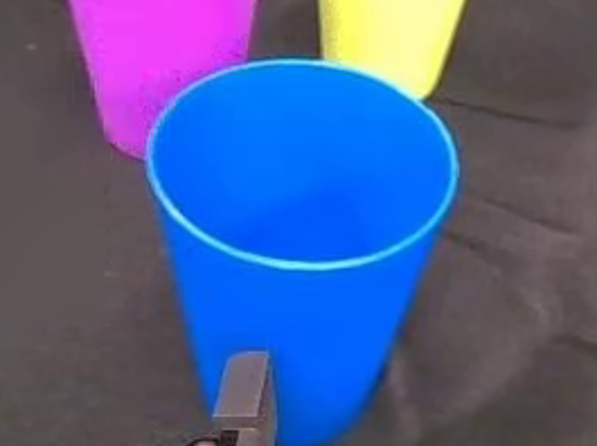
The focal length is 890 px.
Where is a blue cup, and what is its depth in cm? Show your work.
Location: (305, 176)
Edge pixels: (205, 400), (343, 67)
Size in pixels = √((343 - 205)² + (400 - 67)²) = 360 px
Real size ≈ 8.7 cm
Depth = focal length · real size / size in pixels = 890 · 8.7 / 360 = 21.5 cm
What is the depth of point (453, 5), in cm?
30.4
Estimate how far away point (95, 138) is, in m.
0.29
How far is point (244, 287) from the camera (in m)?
0.16
